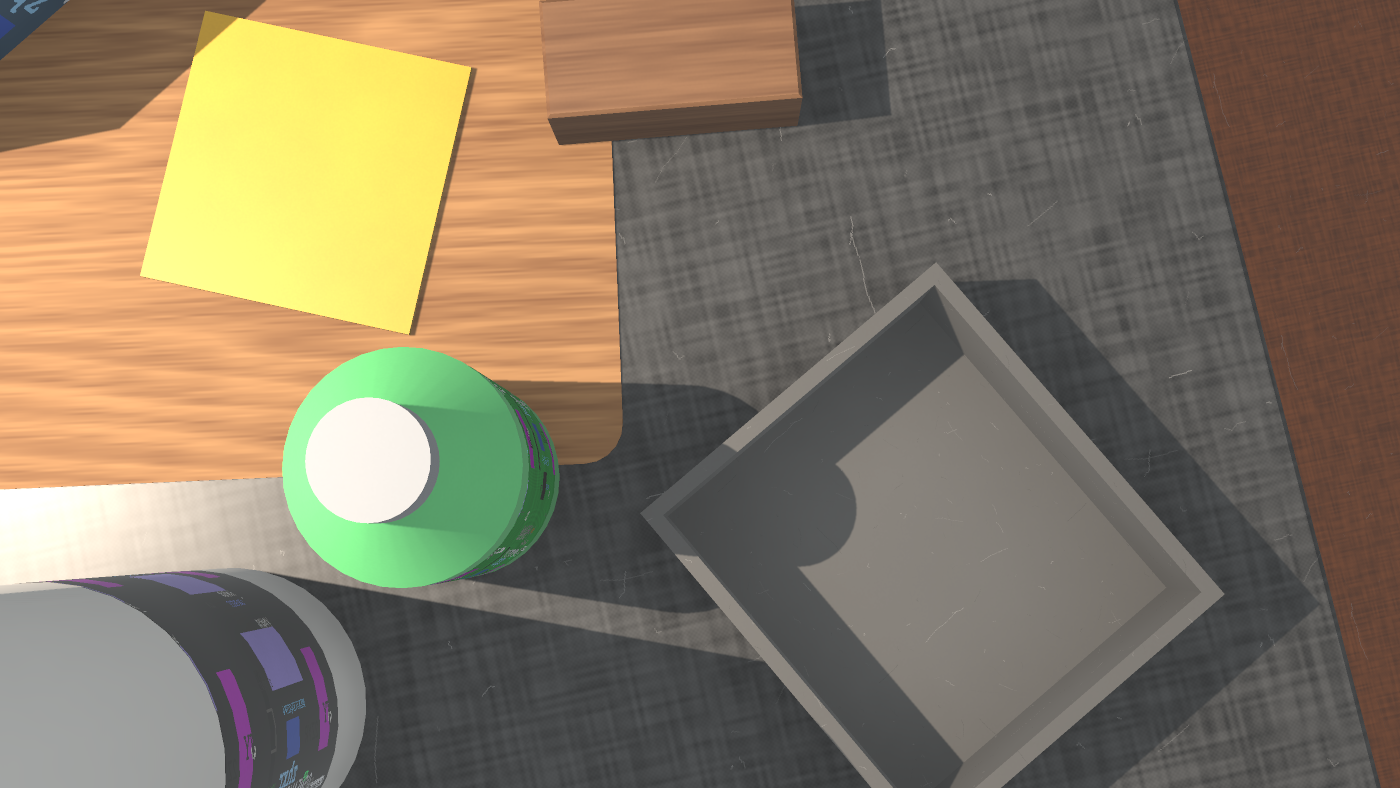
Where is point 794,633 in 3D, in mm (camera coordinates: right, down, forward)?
(30, 76, 548)

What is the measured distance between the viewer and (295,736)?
461 mm

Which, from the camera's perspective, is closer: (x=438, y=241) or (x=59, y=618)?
(x=59, y=618)

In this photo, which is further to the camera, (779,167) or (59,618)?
(779,167)

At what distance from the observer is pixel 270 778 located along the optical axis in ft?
1.434

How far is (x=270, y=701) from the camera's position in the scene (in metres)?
0.442

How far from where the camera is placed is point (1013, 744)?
0.515 metres

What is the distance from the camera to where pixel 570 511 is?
1.820 feet

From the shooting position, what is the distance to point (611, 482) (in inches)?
21.86

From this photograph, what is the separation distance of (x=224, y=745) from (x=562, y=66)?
0.232 metres

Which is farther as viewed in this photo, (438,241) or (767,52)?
(438,241)

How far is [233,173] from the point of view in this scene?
56.2 cm

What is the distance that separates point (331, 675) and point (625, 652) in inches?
3.71

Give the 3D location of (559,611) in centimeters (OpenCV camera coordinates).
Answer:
(-4.5, 6.9, 55.2)

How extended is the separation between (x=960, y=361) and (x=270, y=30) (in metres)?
0.249

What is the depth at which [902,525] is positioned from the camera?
55.0 centimetres

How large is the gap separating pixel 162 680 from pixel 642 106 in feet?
0.768
